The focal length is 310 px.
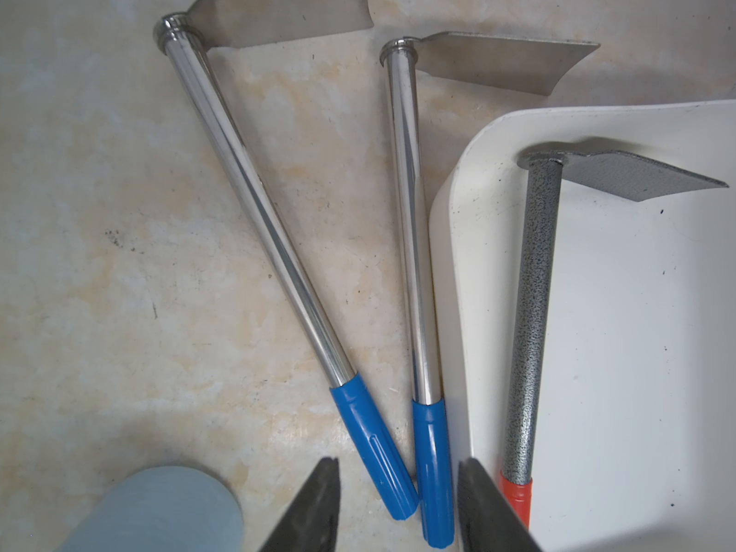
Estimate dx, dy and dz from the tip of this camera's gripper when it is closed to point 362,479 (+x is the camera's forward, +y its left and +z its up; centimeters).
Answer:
(15.2, 1.0, -10.1)

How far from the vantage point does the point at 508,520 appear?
6.0cm

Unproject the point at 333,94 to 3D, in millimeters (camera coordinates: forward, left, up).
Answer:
(234, 24, 126)

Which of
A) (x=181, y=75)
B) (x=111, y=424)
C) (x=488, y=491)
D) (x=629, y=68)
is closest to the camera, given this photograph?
(x=488, y=491)

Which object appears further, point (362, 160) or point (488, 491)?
point (362, 160)

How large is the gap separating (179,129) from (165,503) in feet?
0.759

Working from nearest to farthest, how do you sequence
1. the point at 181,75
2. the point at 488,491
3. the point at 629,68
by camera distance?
the point at 488,491 → the point at 181,75 → the point at 629,68

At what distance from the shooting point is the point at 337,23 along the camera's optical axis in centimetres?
22.3

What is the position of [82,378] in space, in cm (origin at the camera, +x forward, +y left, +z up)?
(22.5, 19.8, -6.7)

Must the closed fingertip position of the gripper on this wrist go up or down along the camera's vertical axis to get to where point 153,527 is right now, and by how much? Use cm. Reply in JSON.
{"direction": "down", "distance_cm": 8.3}

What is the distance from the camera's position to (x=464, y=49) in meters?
0.211

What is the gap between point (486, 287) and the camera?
9.78 inches

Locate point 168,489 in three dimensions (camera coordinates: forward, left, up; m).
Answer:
(0.208, 0.131, -0.132)

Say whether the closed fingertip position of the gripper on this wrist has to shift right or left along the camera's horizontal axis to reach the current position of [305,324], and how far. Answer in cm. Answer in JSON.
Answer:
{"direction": "left", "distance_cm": 4.8}

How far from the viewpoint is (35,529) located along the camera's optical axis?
8.84 inches

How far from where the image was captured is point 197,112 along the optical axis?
0.673 ft

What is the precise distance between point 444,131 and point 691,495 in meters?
0.390

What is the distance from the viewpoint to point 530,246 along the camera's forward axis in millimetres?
206

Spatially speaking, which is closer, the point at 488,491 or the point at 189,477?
the point at 488,491

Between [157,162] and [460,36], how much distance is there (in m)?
0.219

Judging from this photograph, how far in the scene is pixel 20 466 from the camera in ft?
0.731

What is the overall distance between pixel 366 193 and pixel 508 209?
11.5 cm

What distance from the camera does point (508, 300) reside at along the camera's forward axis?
249 millimetres

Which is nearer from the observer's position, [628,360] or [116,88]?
[116,88]

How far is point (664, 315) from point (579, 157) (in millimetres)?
180

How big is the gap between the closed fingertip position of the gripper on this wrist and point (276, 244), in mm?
153

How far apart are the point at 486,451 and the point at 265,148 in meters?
0.286
